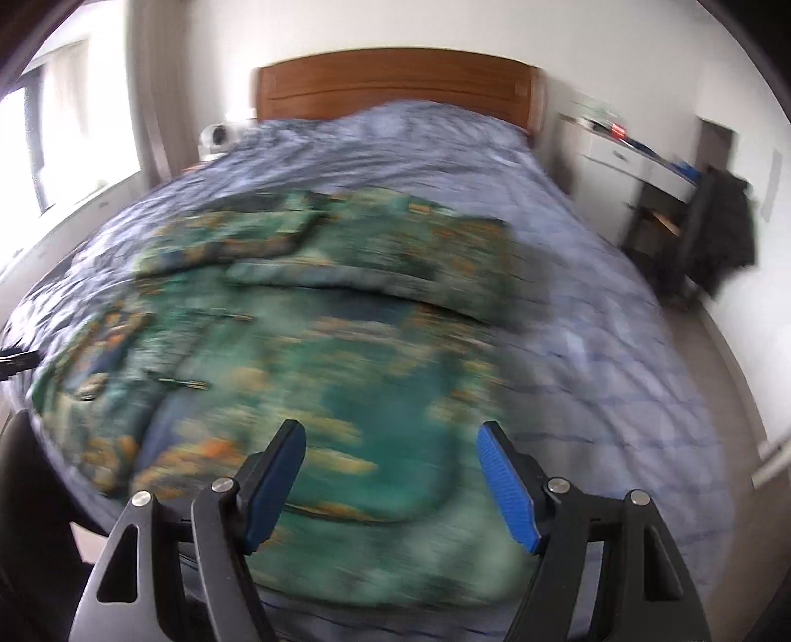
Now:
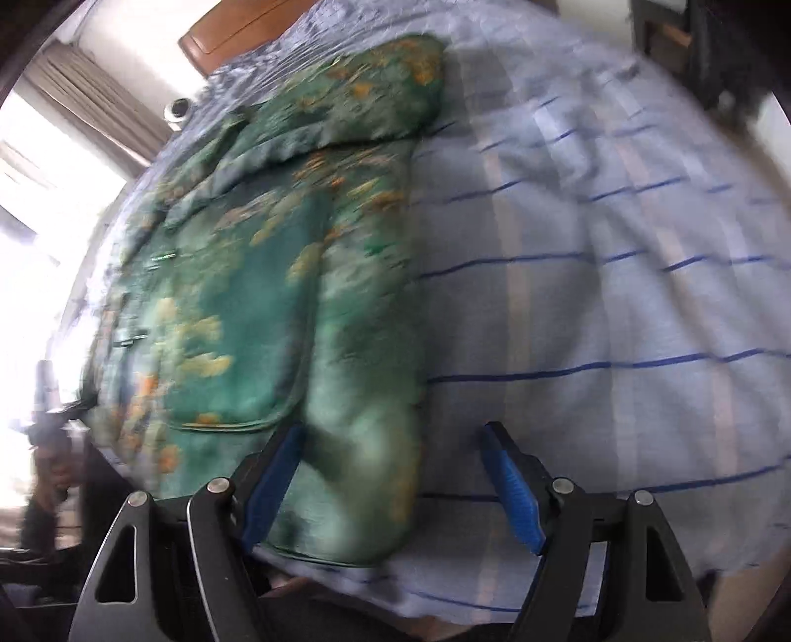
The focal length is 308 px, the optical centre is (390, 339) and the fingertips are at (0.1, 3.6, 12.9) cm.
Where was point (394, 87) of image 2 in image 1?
[489, 276]
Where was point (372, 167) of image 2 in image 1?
[484, 351]
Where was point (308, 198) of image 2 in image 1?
[436, 355]
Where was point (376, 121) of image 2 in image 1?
[474, 302]
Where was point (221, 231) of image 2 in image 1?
[335, 338]
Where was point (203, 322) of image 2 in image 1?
[332, 421]
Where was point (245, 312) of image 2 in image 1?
[386, 430]
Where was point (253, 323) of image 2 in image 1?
[395, 442]
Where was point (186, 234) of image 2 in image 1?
[264, 305]
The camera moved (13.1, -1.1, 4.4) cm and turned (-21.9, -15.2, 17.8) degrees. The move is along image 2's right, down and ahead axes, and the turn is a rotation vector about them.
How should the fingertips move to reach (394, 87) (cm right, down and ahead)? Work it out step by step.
Match in image 1: (489, 276)
Lens distortion: significant, but it mostly cancels in the depth
With the camera's turn undone = (489, 276) rotated by (21.9, 15.2, -17.8) degrees = (567, 59)
Disparity in x = 567 - 394 = 173 px
Pixels from centre = 567 - 390 = 177 px
Depth = (focal length * move right - pixels from centre * move ahead) / disparity = (308 * 13.1 - 177 * 4.4) / 173 = (4034.8 - 778.8) / 173 = 3256 / 173 = 18.8 cm
Right of the camera: about 0.4 cm
Down from the camera: about -20.7 cm
From the fingertips = (right, down, depth) - fingertips = (0.4, -20.7, 18.8) - (0.1, 3.6, 12.9) = (0.3, -24.3, 5.9) cm
Is that point where the fingertips would close? no
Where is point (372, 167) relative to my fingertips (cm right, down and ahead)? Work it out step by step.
Match in image 1: (484, 351)
Lens distortion: significant, but it mostly cancels in the depth
With the camera's turn undone = (484, 351) rotated by (21.9, 15.2, -17.8) degrees = (575, 171)
Disparity in x = 575 - 372 = 203 px
Pixels from centre = 575 - 390 = 185 px
Depth = (focal length * move right - pixels from centre * move ahead) / disparity = (308 * 13.1 - 185 * 4.4) / 203 = (4034.8 - 814) / 203 = 3220.8 / 203 = 15.9 cm
Right of the camera: about -1.0 cm
Down from the camera: about -10.1 cm
From the fingertips = (right, down, depth) - fingertips = (-1.0, -10.1, 15.9) - (0.1, 3.6, 12.9) = (-1.1, -13.7, 3.0) cm
Is that point where the fingertips would close? no
